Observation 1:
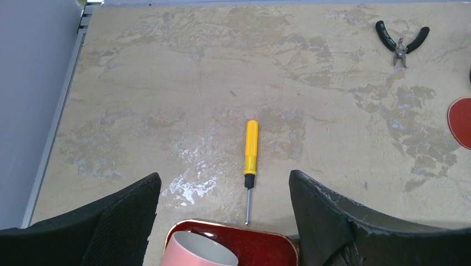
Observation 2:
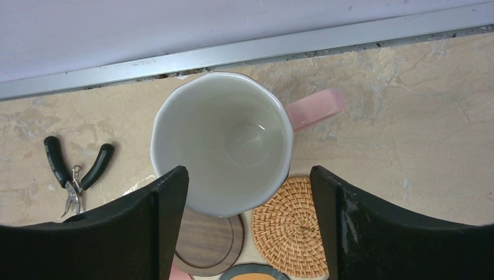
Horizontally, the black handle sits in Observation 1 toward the right.
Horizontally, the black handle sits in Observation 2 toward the left.
